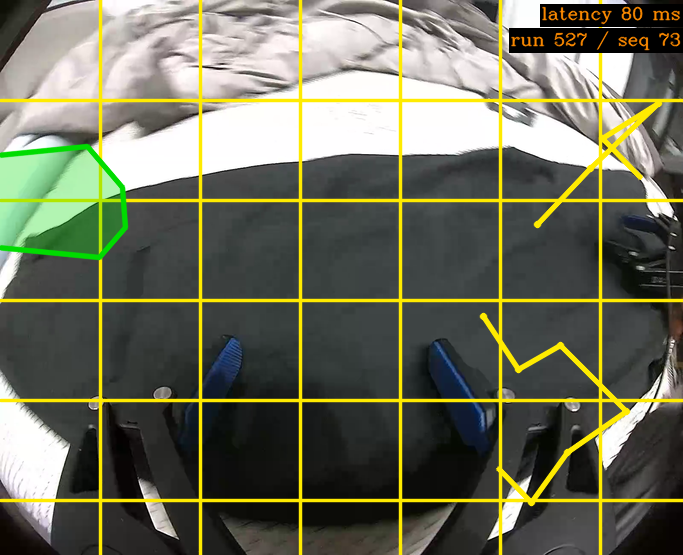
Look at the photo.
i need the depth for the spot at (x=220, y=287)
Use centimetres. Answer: 13.7 centimeters or so.
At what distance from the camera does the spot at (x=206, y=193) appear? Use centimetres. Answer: 18.8 centimeters, roughly.
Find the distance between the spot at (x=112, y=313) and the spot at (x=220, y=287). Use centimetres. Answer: It's about 8.5 centimeters.
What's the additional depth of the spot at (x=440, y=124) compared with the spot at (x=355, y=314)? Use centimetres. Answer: By about 17.6 centimeters.
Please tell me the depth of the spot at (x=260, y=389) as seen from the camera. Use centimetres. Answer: About 11.2 centimeters.
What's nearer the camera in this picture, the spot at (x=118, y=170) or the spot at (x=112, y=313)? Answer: That's the spot at (x=112, y=313).
